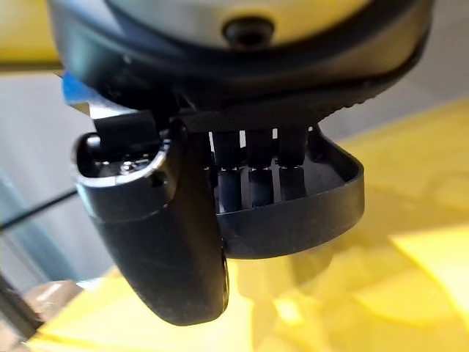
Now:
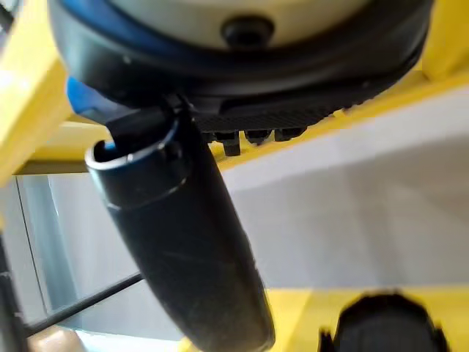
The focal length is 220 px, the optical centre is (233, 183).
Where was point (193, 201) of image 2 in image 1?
on the gripper
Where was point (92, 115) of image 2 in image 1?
on the gripper
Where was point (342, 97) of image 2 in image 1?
on the gripper
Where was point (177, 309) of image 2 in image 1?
on the gripper
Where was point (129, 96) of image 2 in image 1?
on the gripper
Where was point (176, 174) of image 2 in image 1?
on the gripper
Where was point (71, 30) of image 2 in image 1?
on the gripper
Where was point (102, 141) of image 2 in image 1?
on the gripper
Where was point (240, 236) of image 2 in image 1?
on the gripper
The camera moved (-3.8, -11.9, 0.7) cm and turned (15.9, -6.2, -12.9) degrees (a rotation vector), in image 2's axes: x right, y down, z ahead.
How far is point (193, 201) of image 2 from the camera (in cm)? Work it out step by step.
Same point in image 1: it moves with the camera, so can't triangulate
Estimated depth ≈ 6.4 cm
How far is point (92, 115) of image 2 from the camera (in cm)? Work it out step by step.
Same point in image 1: it moves with the camera, so can't triangulate
Estimated depth ≈ 6.2 cm
